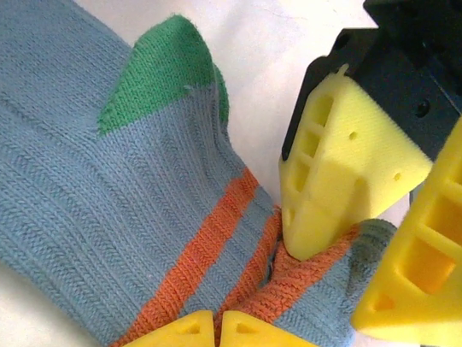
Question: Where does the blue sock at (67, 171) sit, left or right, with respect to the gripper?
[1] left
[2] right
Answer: [1]

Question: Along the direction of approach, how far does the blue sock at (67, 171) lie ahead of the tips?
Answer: 0.011 m

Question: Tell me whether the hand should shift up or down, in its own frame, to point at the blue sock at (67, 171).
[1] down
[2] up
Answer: [2]

